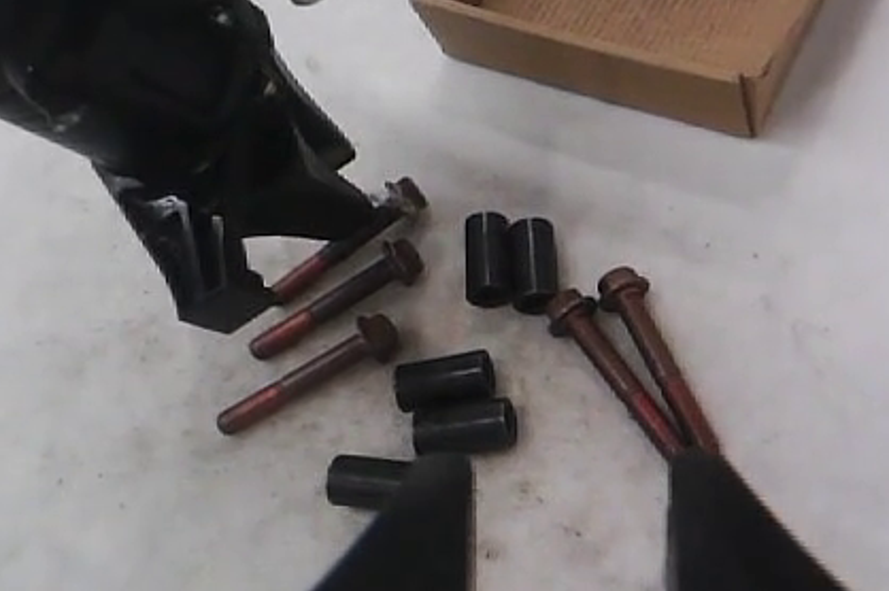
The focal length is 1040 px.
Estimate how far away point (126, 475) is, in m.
0.401
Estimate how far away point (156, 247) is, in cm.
31.1
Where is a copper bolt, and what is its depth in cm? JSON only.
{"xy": [379, 339], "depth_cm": 39.2}
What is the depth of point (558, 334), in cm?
38.5
